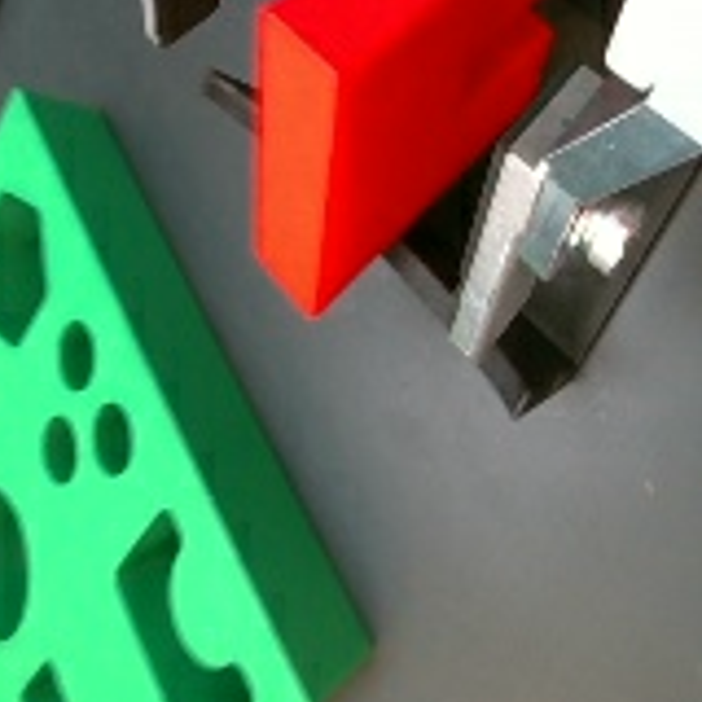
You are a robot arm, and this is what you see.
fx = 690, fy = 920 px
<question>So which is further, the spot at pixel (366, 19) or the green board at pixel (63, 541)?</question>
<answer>The green board at pixel (63, 541) is the more distant one.</answer>
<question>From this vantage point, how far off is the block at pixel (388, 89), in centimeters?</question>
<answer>Looks like 15.0 centimeters.</answer>
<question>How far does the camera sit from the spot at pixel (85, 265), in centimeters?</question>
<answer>26.8 centimeters or so.</answer>
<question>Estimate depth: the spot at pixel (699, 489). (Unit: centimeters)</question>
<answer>Roughly 22.2 centimeters from the viewpoint.</answer>
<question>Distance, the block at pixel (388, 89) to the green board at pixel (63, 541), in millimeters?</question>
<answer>Straight line: 209 millimeters.</answer>
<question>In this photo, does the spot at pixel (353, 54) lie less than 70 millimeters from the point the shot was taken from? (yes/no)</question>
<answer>no</answer>
